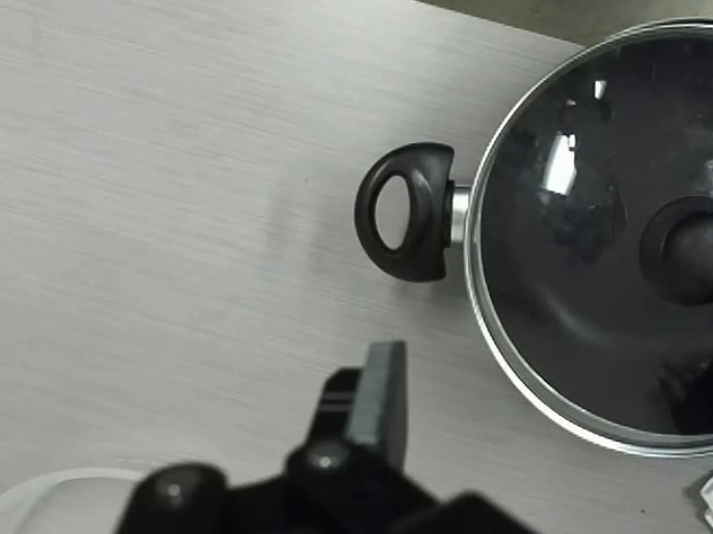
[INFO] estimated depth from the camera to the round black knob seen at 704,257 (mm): 400
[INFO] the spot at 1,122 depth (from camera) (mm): 629
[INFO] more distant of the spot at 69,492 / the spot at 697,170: spot at 69,492
